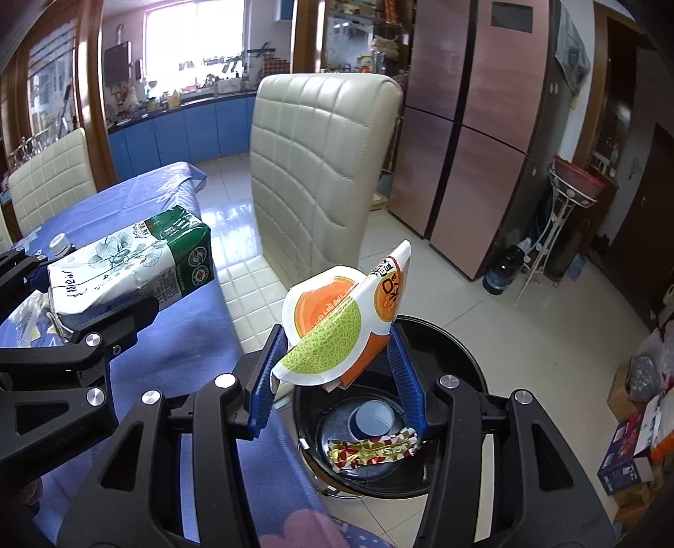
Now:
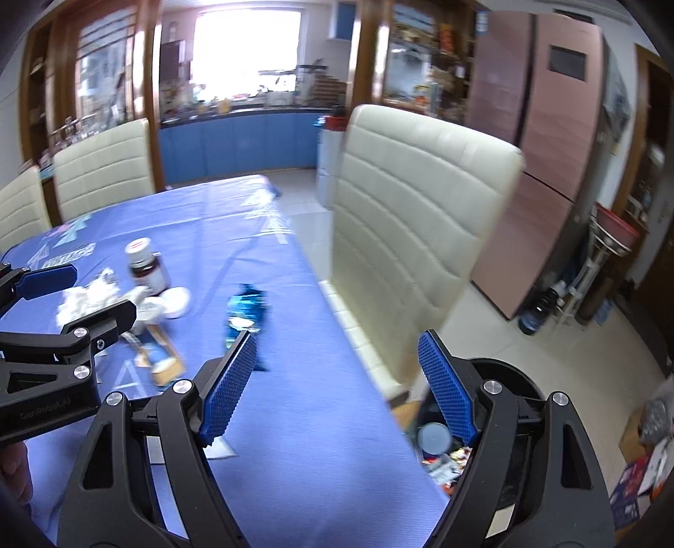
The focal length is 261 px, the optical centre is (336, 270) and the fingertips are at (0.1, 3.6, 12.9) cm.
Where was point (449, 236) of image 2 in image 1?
[329, 185]
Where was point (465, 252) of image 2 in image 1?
[342, 197]
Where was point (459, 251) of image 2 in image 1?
[337, 198]
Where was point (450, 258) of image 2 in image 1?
[331, 207]
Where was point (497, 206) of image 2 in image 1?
[369, 142]
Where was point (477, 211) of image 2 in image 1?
[347, 151]
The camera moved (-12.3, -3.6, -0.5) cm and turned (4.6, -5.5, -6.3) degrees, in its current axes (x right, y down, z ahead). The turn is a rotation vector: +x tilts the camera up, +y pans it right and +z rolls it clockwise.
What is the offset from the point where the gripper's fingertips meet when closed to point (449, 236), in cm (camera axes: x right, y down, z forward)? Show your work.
In image 1: (329, 185)
Lens distortion: too large to triangulate
Depth ≈ 33.4 cm
Right of the camera ≈ 15.7 cm
Down from the camera ≈ -4.7 cm
From the fingertips = (right, down, depth) - fingertips = (15.7, -4.7, 33.4) - (0.1, 3.6, 12.9) = (15.6, -8.3, 20.5) cm
If I closed now, would that point be between the fingertips? no
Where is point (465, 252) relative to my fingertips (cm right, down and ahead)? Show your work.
In image 1: (342, 197)
Lens distortion: too large to triangulate
Depth ≈ 31.5 cm
Right of the camera ≈ 17.1 cm
Down from the camera ≈ -2.4 cm
From the fingertips = (right, down, depth) - fingertips = (17.1, -2.4, 31.5) - (0.1, 3.6, 12.9) = (17.0, -6.0, 18.6) cm
If I closed now, would that point be between the fingertips? no
